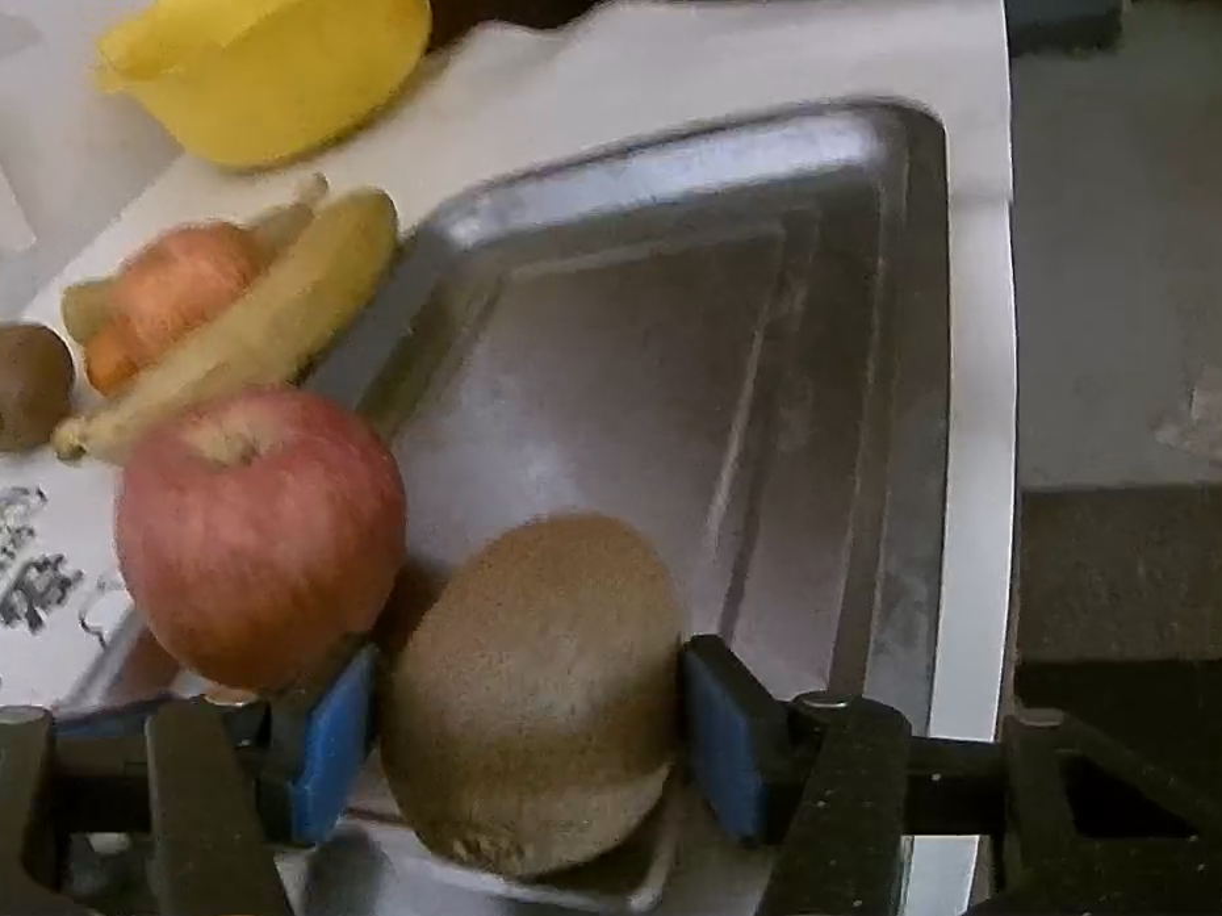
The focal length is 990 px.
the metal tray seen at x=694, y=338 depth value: 27cm
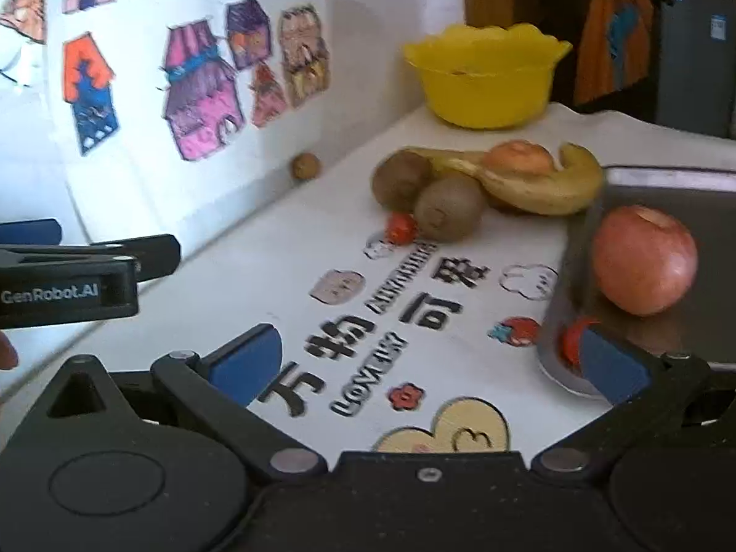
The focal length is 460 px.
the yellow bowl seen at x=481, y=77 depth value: 51cm
